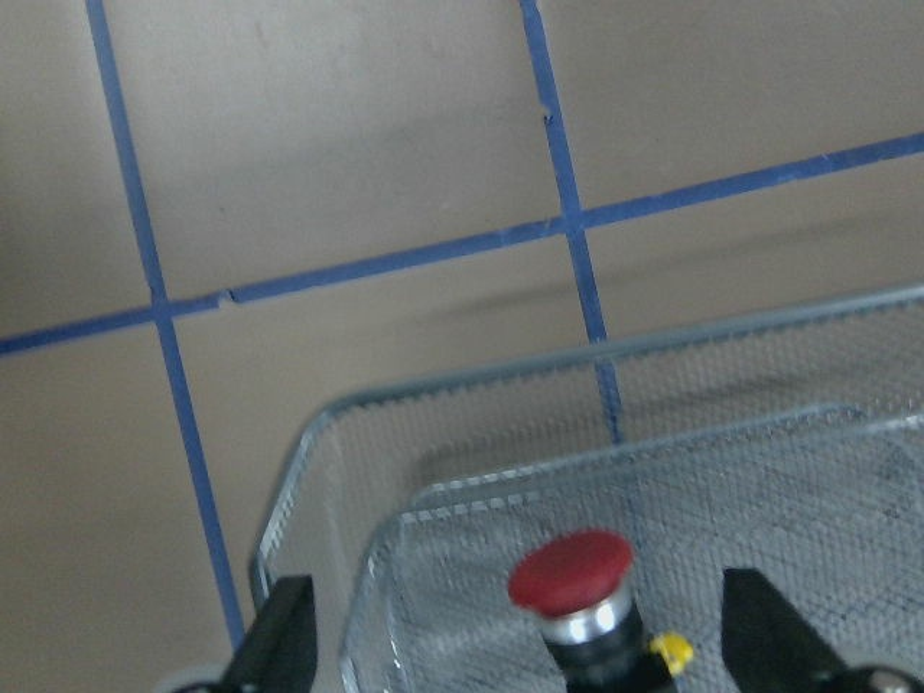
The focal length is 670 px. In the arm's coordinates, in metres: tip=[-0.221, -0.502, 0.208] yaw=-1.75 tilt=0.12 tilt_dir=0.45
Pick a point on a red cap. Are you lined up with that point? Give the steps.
Red cap: pixel (579, 569)
Where the gripper would land: (514, 451)
Gap right in the image ≈ 0.021 m
Gap up in the image ≈ -0.015 m
Image right, in the arm's axes = (cos(yaw), sin(yaw)) = (cos(-1.75), sin(-1.75)) = (-0.178, -0.984)
Image up, in the arm's axes = (-sin(yaw), cos(yaw)) = (0.984, -0.178)
Move = gap right × image right + gap up × image up = 0.021 × (-0.178, -0.984) + (-0.015) × (0.984, -0.178) = (-0.018, -0.018) m
Goal = tip + move = (-0.221, -0.502) + (-0.018, -0.018) = (-0.239, -0.520) m
Length of the move = √((-0.018)² + (-0.018)²) = 0.025 m
Lined up (within 0.02 m)? 0.025 ≥ 0.02, so no
